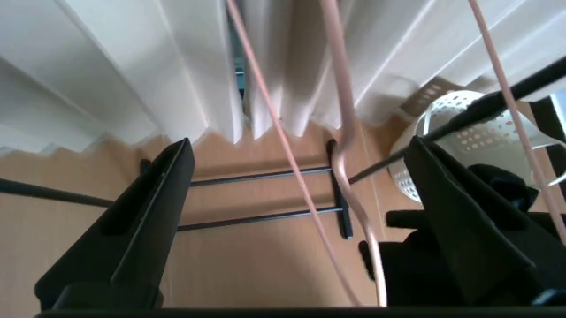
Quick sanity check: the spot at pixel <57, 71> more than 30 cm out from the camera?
Yes
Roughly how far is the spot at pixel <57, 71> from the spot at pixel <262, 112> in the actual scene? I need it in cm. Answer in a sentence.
The Euclidean distance from the spot at pixel <57, 71> to the spot at pixel <262, 112> measures 53.7 cm.
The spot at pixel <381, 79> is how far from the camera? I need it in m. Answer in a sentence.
The estimated depth of the spot at pixel <381, 79> from the camera is 0.977 m.
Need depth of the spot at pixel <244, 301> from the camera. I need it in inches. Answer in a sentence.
The z-distance from the camera to the spot at pixel <244, 301> is 40.8 in.
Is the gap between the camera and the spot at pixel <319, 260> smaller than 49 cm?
No
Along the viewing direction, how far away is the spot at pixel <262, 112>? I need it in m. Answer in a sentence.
The spot at pixel <262, 112> is at a depth of 0.948 m.
